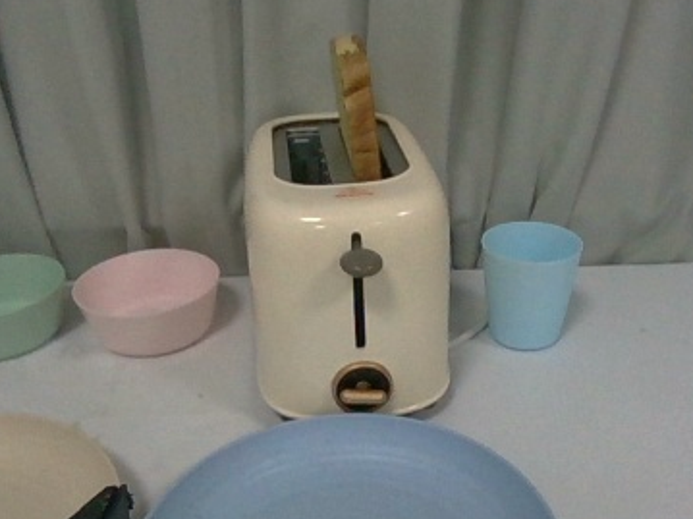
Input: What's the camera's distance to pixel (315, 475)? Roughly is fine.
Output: 48 cm
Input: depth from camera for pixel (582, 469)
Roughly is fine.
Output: 48 cm
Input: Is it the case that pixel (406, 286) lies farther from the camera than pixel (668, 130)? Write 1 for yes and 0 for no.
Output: 0
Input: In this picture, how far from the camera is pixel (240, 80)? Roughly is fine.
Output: 64 cm
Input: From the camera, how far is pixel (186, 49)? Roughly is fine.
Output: 61 cm
